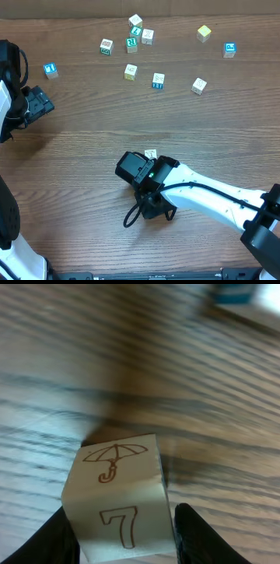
What's the left-right separation from the fingertips to the cream cube seen at [119, 493]? [centimetres]
Answer:
0.4 centimeters left
I want to know how far the cream cube seen at [119, 493] is from the camera.
[1] 7.4 centimeters [2] 3.7 centimeters
Answer:
1
